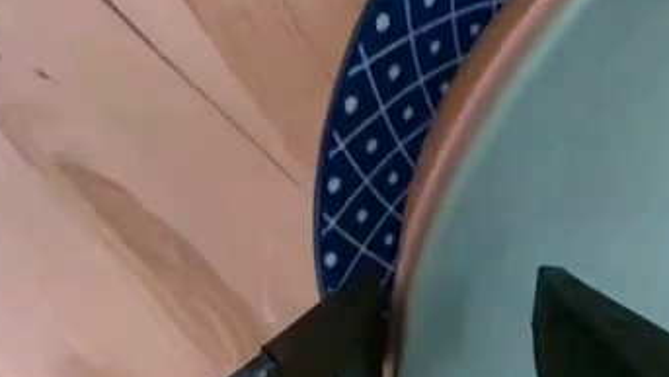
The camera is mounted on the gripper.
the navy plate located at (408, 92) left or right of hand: left
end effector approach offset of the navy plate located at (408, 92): 0.027 metres
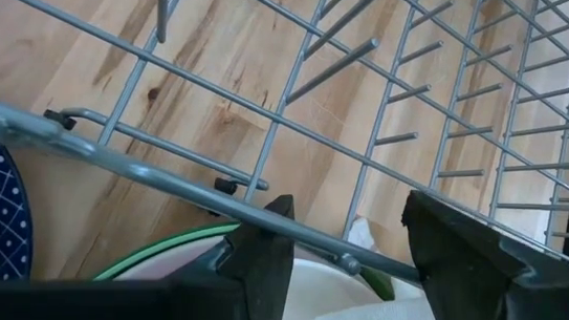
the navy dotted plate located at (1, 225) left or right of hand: left
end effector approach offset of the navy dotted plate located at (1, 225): 0.042 metres
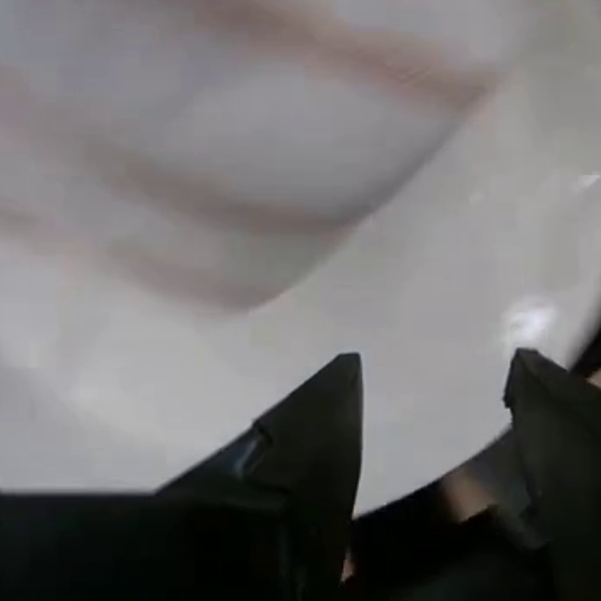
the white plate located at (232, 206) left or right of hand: left
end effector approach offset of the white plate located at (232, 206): 0.117 metres
